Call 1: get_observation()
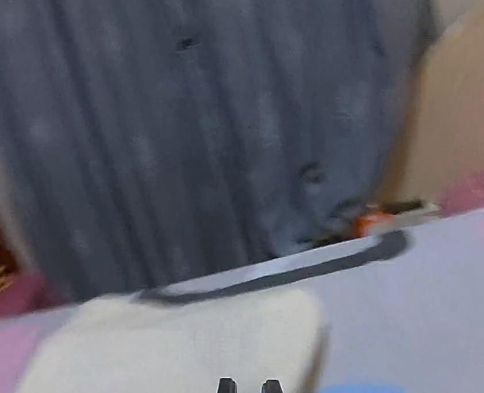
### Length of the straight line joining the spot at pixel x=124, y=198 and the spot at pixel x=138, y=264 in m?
They're about 0.21 m apart.

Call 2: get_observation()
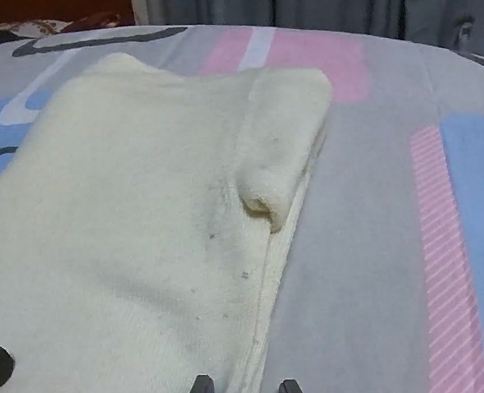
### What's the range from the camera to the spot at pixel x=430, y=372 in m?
Somewhere near 0.13 m.

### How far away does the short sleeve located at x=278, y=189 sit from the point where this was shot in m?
The depth is 0.18 m.

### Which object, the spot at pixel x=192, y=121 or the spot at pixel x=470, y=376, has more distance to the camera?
The spot at pixel x=192, y=121 is the more distant one.

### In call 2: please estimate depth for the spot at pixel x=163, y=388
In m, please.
The camera is 0.12 m from the spot at pixel x=163, y=388.

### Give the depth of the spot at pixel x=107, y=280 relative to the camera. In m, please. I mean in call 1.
The camera is 1.28 m from the spot at pixel x=107, y=280.

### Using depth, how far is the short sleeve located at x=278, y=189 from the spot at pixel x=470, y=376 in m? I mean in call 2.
Estimated: 0.11 m.

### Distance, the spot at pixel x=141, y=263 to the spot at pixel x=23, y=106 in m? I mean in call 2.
approx 0.27 m

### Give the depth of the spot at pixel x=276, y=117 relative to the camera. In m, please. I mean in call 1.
The depth is 1.08 m.

